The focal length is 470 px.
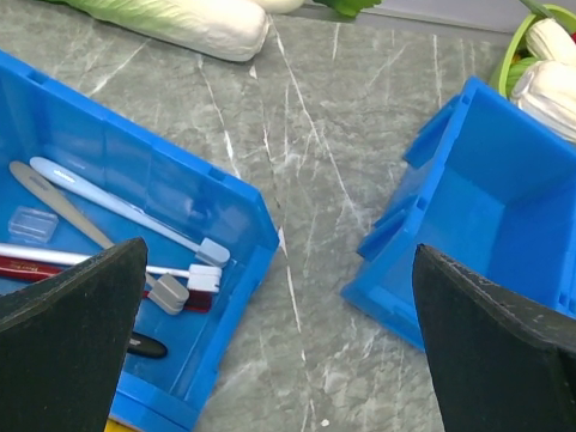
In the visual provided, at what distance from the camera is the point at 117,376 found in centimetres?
13.1

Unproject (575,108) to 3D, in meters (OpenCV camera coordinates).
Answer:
(0.281, -0.105, 0.445)

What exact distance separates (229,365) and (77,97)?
0.235 metres

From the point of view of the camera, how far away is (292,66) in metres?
0.534

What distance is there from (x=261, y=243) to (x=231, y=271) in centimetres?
4.4

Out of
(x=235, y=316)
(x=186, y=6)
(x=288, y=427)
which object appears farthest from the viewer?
(x=186, y=6)

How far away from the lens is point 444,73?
613mm

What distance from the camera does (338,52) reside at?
0.566m

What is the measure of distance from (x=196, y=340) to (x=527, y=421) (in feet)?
1.095

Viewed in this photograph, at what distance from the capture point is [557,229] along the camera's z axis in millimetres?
438

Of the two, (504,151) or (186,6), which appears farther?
(504,151)

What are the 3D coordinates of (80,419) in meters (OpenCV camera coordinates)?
(-0.047, 0.047, 0.109)

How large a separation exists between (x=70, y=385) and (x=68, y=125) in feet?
0.911

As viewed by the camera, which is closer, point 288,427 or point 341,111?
point 288,427

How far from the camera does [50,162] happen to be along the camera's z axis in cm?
39.2

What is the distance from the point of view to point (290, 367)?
0.402 m

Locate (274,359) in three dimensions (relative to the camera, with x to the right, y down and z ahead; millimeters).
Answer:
(-11, 121, 401)

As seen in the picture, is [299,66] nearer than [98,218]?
No

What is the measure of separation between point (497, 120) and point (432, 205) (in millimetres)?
111

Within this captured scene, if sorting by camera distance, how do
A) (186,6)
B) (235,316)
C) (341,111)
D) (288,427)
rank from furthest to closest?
(341,111) → (186,6) → (288,427) → (235,316)

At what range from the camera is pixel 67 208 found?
0.380 m

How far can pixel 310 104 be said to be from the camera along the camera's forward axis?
521 millimetres

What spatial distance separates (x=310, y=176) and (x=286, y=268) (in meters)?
0.104
